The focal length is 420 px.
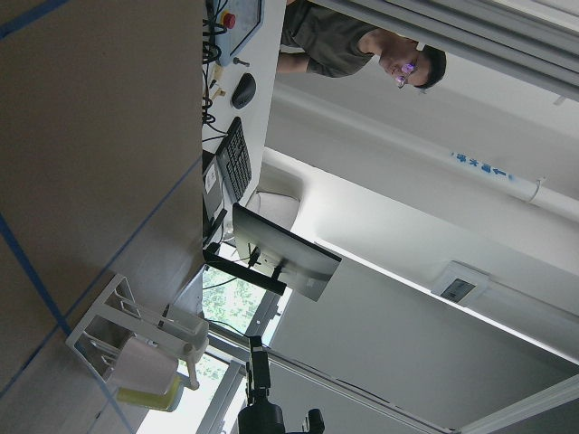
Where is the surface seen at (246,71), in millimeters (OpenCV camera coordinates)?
(-122, -416, 1186)

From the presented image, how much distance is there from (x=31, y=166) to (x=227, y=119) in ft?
2.65

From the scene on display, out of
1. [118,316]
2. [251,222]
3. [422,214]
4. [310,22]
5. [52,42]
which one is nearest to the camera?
[52,42]

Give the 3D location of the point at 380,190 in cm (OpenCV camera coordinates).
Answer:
(51.9, -16.7, 241.5)

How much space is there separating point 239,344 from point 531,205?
6.501ft

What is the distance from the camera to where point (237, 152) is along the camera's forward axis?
1356 mm

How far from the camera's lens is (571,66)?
0.46m

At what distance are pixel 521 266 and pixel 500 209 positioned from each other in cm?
34.2

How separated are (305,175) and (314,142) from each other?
21.1 cm

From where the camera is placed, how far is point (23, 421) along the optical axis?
0.60 meters

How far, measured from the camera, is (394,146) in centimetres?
251.7

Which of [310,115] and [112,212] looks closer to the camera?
[112,212]

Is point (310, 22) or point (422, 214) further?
point (422, 214)

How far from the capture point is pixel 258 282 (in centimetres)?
128.2

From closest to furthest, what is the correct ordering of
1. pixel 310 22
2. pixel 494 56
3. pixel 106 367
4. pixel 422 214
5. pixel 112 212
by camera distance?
pixel 494 56 → pixel 112 212 → pixel 106 367 → pixel 310 22 → pixel 422 214

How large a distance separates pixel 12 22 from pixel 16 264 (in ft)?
0.83

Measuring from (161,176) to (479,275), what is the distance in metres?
2.31

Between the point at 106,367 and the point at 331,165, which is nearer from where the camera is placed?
the point at 106,367

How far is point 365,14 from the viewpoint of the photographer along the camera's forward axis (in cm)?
50.8

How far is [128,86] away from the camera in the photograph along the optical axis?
0.52 m

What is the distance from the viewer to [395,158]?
2.53m

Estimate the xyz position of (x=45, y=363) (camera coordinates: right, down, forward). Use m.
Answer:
(-0.349, 0.206, 0.599)

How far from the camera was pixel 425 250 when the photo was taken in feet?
8.53
